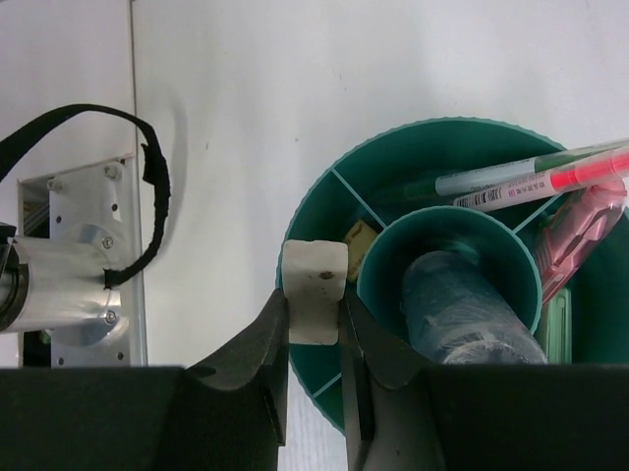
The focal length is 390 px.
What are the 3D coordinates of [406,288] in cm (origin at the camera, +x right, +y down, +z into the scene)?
(3.5, 2.0, 15.9)

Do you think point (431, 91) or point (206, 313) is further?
point (206, 313)

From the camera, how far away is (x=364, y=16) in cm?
28.2

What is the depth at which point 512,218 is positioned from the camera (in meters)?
0.162

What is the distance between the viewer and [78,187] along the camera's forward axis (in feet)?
1.057

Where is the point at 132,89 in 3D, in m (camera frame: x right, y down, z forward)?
(-0.164, -0.130, 0.331)

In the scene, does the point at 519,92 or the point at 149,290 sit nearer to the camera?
the point at 519,92

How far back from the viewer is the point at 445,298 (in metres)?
0.123

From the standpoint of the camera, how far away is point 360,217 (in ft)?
0.715

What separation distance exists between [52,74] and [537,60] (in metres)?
0.408

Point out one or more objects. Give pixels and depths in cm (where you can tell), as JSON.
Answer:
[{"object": "black strap", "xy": [156, 171], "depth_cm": 27.4}, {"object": "central tube", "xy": [378, 255], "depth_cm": 15.8}, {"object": "green-and-clear pen", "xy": [491, 179]}, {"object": "round teal holder", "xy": [314, 211], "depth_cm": 19.6}, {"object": "small white eraser block", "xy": [314, 289], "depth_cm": 12.9}, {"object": "pink pen", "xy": [560, 182], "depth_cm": 13.6}]

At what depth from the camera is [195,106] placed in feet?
1.031

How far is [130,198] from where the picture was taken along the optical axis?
32.1 centimetres

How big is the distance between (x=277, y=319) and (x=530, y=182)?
10.7 centimetres

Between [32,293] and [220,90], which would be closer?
[32,293]

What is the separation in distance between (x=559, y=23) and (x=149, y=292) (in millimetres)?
347

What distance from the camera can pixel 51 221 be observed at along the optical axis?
1.077 ft

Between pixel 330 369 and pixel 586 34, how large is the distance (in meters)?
0.256
